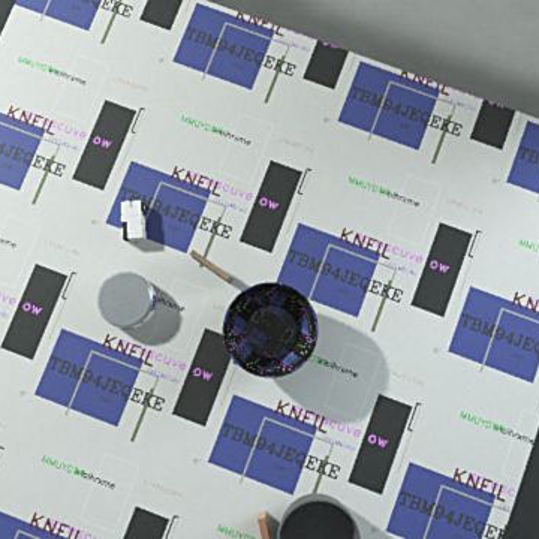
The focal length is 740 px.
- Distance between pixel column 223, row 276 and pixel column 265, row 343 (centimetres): 12.5 centimeters
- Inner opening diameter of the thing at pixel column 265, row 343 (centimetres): 13.5 centimeters
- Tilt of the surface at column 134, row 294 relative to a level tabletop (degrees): 0°
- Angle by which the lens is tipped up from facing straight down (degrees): 8°
